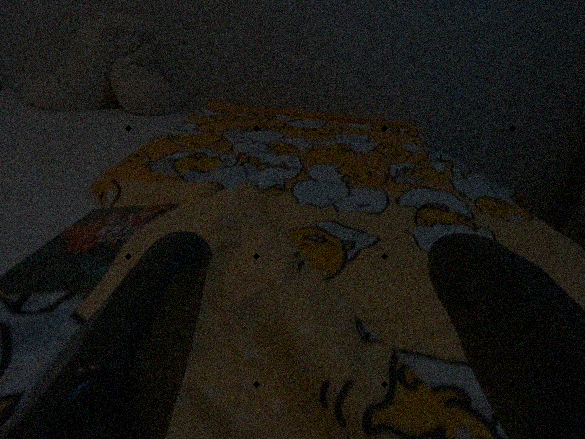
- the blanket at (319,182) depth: 0.735 m
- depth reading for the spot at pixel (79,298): 0.306 m
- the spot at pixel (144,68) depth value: 1.229 m
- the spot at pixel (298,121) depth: 1.245 m
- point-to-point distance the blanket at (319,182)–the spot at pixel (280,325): 0.469 m
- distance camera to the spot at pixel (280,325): 0.297 m
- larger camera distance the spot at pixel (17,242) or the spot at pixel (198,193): the spot at pixel (198,193)
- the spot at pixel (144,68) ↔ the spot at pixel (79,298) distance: 1.123 m
